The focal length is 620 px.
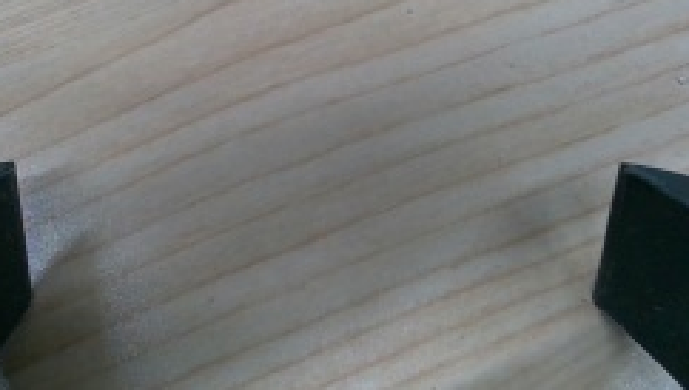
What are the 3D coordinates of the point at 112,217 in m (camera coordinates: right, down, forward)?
(-0.048, 0.005, 0.123)

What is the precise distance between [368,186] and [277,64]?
0.114 ft

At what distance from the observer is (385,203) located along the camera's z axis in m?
0.132

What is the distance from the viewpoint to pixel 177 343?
4.66 inches

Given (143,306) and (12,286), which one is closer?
(12,286)

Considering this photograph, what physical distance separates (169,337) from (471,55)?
91 mm

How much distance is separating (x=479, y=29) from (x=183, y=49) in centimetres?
6.9

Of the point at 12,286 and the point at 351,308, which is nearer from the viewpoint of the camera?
the point at 12,286

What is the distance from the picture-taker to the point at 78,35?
0.434ft

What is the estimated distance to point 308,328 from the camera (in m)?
0.124

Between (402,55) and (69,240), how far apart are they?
8.4 cm

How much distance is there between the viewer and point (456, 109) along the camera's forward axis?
0.139 meters

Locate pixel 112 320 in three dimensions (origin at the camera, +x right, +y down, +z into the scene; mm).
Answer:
(-45, 24, 116)

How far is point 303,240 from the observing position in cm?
12.6

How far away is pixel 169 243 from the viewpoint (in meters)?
0.123

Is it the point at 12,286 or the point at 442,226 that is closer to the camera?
the point at 12,286

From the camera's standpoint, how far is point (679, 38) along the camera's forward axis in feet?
0.513

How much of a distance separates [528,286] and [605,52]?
6.0 centimetres

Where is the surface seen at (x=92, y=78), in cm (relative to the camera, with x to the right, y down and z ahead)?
(-5.6, -2.6, 12.9)

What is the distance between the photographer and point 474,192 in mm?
137
